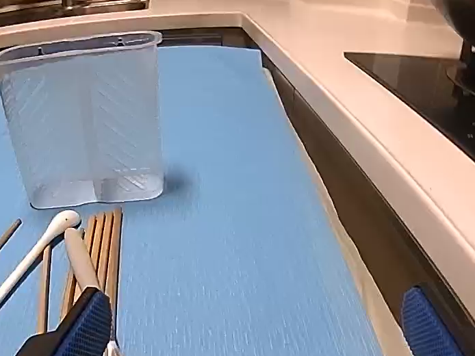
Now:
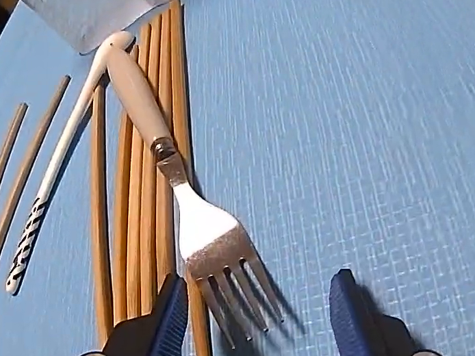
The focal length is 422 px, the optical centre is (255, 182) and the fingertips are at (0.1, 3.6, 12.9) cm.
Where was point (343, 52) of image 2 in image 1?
[220, 295]
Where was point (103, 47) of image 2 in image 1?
[59, 218]
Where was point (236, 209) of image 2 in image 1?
out of view
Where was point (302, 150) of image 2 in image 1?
[185, 345]
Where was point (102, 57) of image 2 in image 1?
[57, 225]
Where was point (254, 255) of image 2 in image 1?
out of view
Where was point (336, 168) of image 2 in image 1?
out of view
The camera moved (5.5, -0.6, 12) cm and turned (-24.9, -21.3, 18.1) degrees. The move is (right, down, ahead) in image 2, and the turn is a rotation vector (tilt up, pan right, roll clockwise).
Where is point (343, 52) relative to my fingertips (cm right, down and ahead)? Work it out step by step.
In image 1: (220, 295)
Lens distortion: too large to triangulate
Depth: about 17.6 cm
Right of the camera: about 3.9 cm
Down from the camera: about -5.7 cm
Offset = (right, down, depth) - fingertips = (3.9, -5.7, 17.6) - (0.1, 3.6, 12.9) = (3.8, -9.3, 4.7) cm
Is that point where the fingertips would close? no
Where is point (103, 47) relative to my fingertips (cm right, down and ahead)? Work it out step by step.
In image 1: (59, 218)
Lens distortion: significant, but it mostly cancels in the depth
Corrected for the turn = (59, 218) rotated by (24.9, 21.3, -18.1) degrees = (215, 68)
Shift in x = 215 - 103 = 112 px
Pixels from centre = 215 - 255 = -40 px
Depth = (focal length * move right - pixels from centre * move ahead) / shift = (422 * 5.5 - (-40) * 12) / 112 = (2321 - (-480)) / 112 = 2801 / 112 = 25.0 cm
Right of the camera: about -9.8 cm
Down from the camera: about -8.7 cm
Offset = (right, down, depth) - fingertips = (-9.8, -8.7, 25.0) - (0.1, 3.6, 12.9) = (-9.9, -12.3, 12.1) cm
Is that point where the fingertips would close? no
